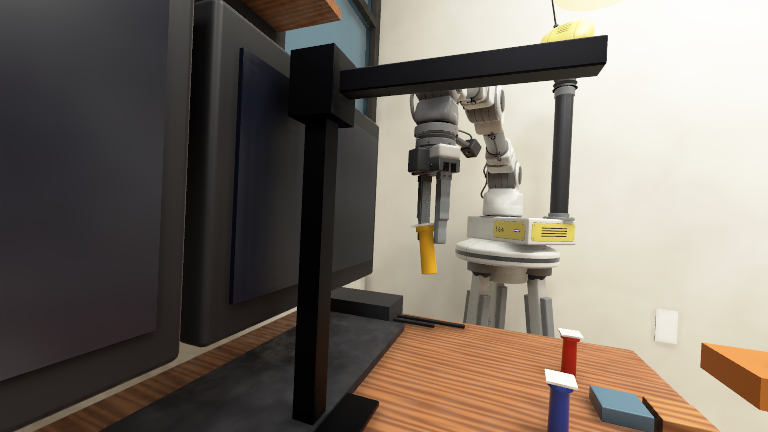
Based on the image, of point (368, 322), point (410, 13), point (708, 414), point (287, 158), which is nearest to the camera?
point (287, 158)

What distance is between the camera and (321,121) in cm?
37.0

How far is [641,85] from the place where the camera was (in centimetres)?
127.0

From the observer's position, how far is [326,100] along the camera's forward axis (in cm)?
35.1

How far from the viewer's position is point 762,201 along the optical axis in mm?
1140

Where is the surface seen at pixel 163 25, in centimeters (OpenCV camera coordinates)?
(-18.2, -15.7, 25.0)

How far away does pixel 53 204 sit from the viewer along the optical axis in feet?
0.633

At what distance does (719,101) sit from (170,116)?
179.2 cm

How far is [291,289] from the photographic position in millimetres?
437

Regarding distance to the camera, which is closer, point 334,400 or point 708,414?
point 334,400

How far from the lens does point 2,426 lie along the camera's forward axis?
0.593 ft

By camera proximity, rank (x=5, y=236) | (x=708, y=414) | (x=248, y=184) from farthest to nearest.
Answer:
(x=708, y=414) → (x=248, y=184) → (x=5, y=236)

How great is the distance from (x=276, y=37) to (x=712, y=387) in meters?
1.997

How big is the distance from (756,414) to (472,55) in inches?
70.64

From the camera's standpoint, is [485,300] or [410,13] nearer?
[485,300]

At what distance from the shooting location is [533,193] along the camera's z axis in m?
1.405

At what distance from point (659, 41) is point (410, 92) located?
1.533m

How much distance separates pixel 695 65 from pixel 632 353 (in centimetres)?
126.8

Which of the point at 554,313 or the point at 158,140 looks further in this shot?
the point at 554,313

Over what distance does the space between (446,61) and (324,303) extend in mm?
314

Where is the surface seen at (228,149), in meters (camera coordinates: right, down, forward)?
(-0.166, -0.071, 0.324)

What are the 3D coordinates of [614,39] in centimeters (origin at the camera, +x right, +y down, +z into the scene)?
(99.0, -75.8, 130.4)

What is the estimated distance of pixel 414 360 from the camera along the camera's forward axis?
580 mm
